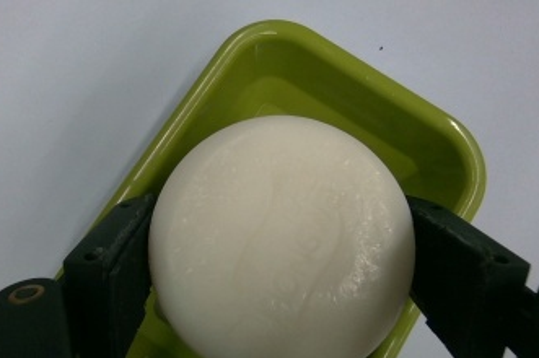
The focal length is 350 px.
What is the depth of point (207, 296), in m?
0.074
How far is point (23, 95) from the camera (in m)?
0.147
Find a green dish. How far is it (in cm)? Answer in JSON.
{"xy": [279, 70], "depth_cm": 12.9}
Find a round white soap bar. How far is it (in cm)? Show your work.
Location: (280, 240)
Opposite edges: (150, 250), (412, 250)
Apparent span = 412 − 150 = 262 px
Physical span ≈ 5.9 cm
Distance from the camera = focal length × physical span / apparent span = 350 × 5.9 / 262 = 7.9 cm
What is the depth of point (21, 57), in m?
0.149
